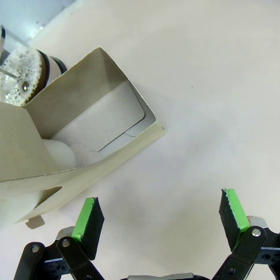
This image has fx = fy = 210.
(1) point [206, 172] or the carrier at [87, 120] nearer to camera
Tell me briefly.
Solution: For point [206, 172] versus the carrier at [87, 120], closer to the camera is point [206, 172].
(2) point [208, 86] or point [77, 48] nearer to camera
Tell me briefly.
Solution: For point [208, 86] versus point [77, 48], closer to the camera is point [208, 86].
(3) What's the range from the camera to point [222, 156]? Tell me briefly.
Solution: The estimated depth of point [222, 156] from the camera is 226 mm.
(4) the depth at point [122, 168]? Tell me briefly.
Solution: The camera sees point [122, 168] at a depth of 251 mm.
